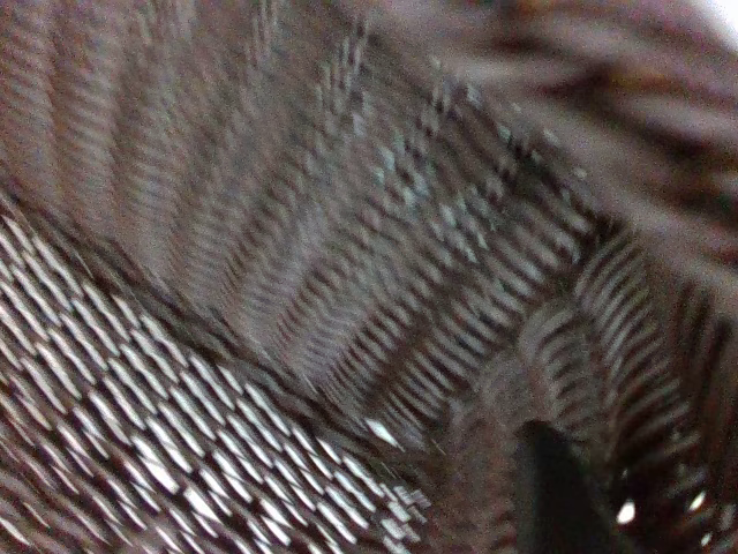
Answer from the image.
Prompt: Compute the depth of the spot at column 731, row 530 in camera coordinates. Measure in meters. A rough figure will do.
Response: 0.11

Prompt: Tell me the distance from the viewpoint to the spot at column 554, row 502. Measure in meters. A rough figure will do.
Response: 0.10

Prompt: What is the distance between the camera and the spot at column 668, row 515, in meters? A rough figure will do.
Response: 0.12

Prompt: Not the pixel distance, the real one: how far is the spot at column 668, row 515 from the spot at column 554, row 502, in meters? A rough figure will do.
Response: 0.03

